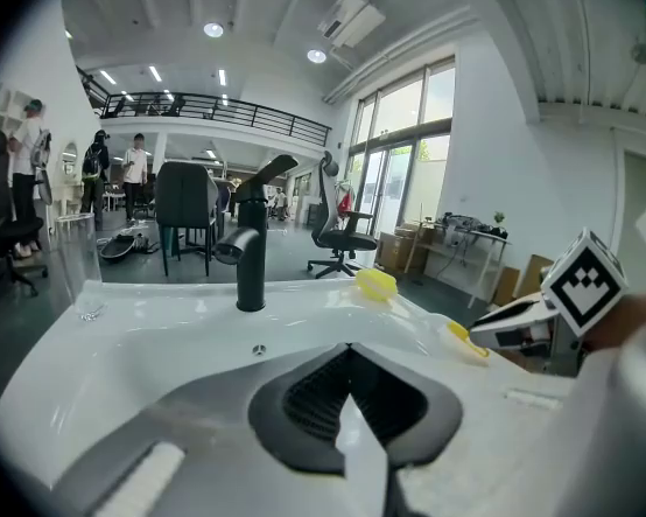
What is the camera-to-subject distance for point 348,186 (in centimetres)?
430.4

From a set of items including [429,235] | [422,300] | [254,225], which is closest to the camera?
[254,225]

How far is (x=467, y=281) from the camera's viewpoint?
1.794 meters

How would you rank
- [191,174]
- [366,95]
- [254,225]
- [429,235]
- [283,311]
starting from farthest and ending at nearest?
[366,95] > [429,235] > [191,174] > [283,311] > [254,225]

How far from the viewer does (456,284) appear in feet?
6.286

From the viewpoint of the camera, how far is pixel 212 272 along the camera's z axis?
4.531 feet

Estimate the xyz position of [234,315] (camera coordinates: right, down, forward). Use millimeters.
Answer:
(-129, 83, 242)

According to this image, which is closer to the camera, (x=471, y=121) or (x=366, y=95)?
(x=471, y=121)

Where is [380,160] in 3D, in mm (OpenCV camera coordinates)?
(1330, -2351, 3709)

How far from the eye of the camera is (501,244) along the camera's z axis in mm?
1326

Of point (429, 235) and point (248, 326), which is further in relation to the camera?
point (429, 235)

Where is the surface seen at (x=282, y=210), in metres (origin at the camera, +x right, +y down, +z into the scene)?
(-1.335, -1.559, 5.657)

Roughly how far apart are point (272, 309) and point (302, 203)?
5817mm

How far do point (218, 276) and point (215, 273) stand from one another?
0.053 meters

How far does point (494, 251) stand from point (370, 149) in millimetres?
3810

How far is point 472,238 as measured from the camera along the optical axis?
4.966 feet

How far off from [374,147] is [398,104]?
1222 millimetres

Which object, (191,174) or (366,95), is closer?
(191,174)

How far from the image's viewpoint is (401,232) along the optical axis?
7.402ft

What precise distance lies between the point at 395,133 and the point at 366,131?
1418mm

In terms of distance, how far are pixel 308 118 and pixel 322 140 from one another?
0.885m

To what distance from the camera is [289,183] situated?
6.050m

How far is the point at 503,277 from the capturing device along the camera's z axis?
4.697 ft
